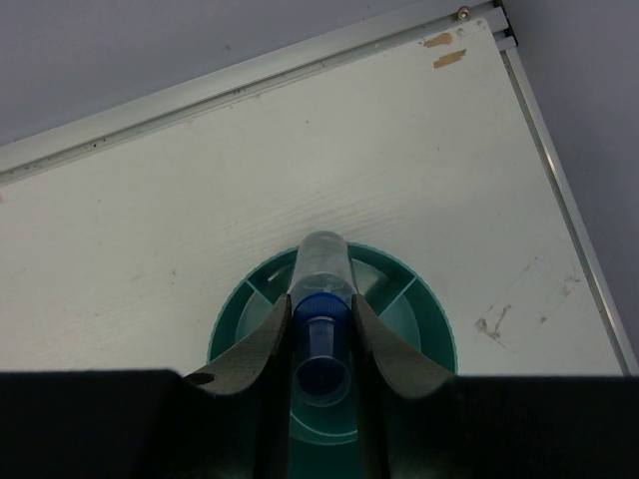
For this image, determine the depth of point (310,72).
a. 64.9 cm b. 34.0 cm c. 17.8 cm
Answer:
b.
How far would I have to move to get from point (181,166) to point (369,241) in a straight line?
a. 11.0 cm b. 7.1 cm c. 26.2 cm d. 17.0 cm
Answer:
d.
Tell me how far into the scene point (471,249) sits, measured from the camera.
a. 34.0 cm b. 61.5 cm c. 18.7 cm d. 111.3 cm
Answer:
a.
Compute the norm of the vector from point (500,193) to point (617,68).
a. 25.9 cm b. 12.5 cm
Answer:
b.
